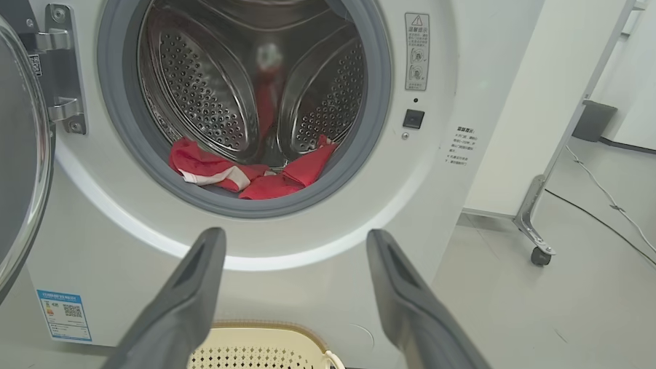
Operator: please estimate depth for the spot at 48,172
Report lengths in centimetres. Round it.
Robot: 26 cm
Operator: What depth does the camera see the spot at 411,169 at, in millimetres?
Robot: 434 mm
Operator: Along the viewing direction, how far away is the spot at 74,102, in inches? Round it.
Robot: 15 in
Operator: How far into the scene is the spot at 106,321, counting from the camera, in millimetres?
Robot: 508 mm
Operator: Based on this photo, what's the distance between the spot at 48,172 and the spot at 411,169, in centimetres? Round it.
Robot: 36 cm
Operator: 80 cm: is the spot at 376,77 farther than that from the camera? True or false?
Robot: False
